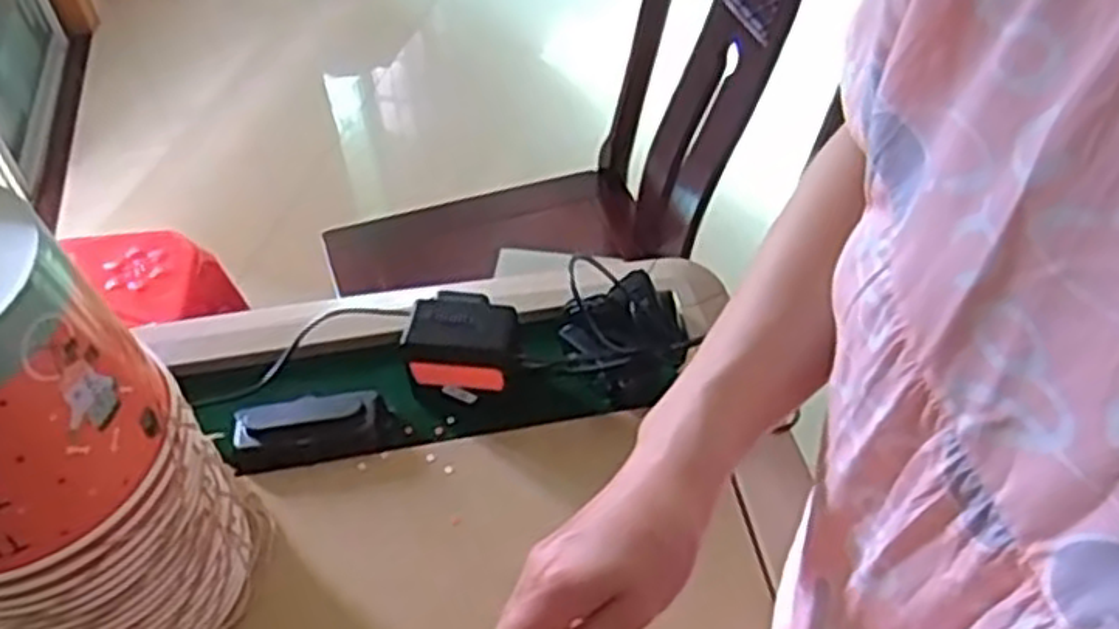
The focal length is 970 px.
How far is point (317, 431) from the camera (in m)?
0.688
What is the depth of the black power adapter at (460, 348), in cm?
71.6
